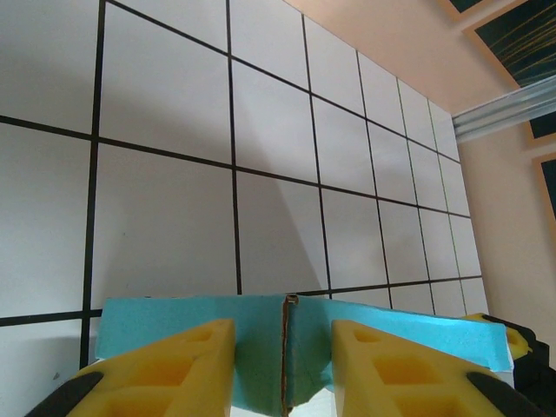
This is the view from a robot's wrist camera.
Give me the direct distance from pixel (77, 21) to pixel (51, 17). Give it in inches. Approx. 0.6in
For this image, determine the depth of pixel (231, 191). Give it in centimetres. Approx. 26.2cm
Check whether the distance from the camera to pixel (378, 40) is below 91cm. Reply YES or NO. YES
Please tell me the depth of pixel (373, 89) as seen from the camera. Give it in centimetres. Approx. 44.9cm
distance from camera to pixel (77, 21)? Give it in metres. Approx. 0.209m
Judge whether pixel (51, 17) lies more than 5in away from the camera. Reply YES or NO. YES
